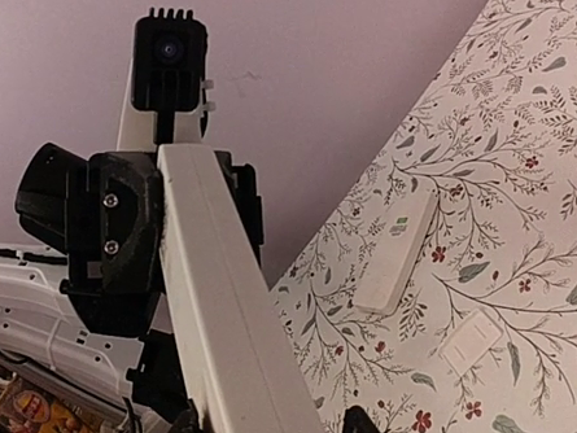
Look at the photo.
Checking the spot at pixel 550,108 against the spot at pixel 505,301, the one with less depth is the spot at pixel 505,301.
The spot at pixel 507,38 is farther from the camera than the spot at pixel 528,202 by 15.1 centimetres.
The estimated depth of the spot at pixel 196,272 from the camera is 10.5 centimetres.
